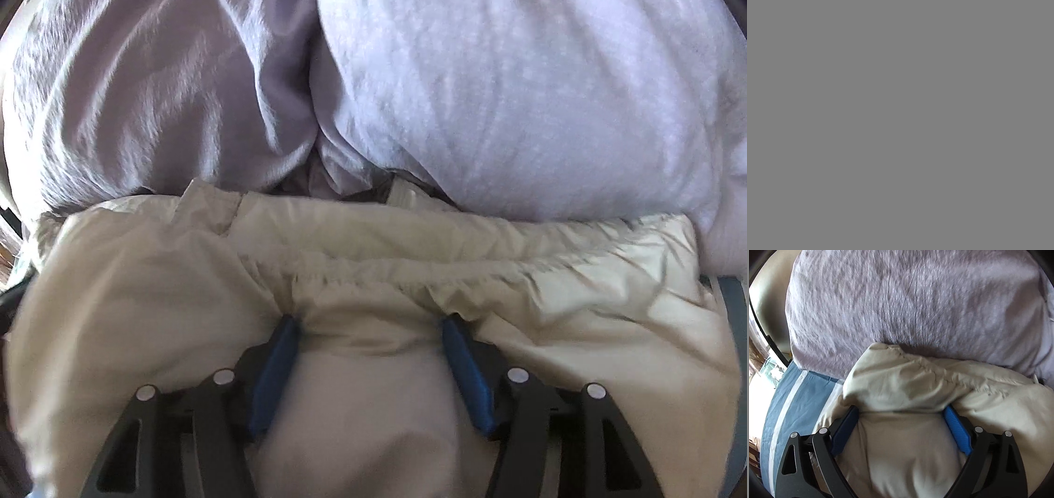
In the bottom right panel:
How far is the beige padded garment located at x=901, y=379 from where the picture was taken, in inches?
The camera is 3.8 in from the beige padded garment located at x=901, y=379.
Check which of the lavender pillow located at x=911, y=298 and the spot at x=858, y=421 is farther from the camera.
The spot at x=858, y=421 sits farther back.
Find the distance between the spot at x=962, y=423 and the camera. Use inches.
Close to 3.0 in.
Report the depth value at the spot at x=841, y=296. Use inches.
Estimated at 3.8 in.
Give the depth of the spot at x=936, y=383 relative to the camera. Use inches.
That's 3.9 in.
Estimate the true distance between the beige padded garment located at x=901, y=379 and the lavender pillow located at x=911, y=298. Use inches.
They're about 2.8 in apart.
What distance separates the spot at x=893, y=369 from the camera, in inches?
That's 3.9 in.
